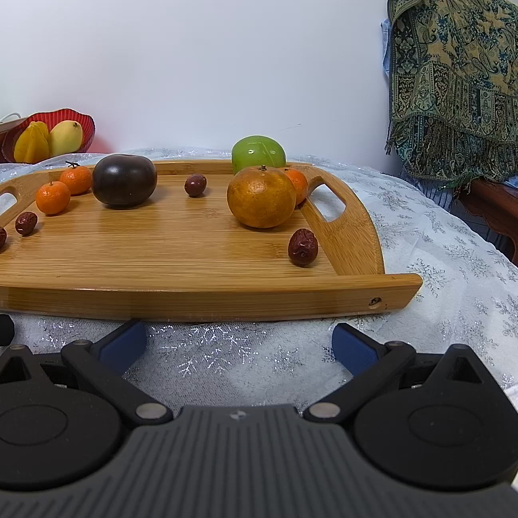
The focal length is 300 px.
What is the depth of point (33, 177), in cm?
30.4
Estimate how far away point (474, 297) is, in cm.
18.5
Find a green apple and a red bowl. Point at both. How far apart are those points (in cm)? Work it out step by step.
Green apple: at (254, 150), depth ≈ 28.3 cm
Red bowl: at (51, 117), depth ≈ 55.1 cm
Gap across the image ≈ 51.8 cm
Depth gap = 55.1 - 28.3 = 26.8 cm
Total distance = √(gap across the image² + depth gap²) = √(51.8² + 26.8²) = 58.3 cm
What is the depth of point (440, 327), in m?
0.157
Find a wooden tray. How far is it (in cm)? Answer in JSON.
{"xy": [177, 258], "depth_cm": 19.8}
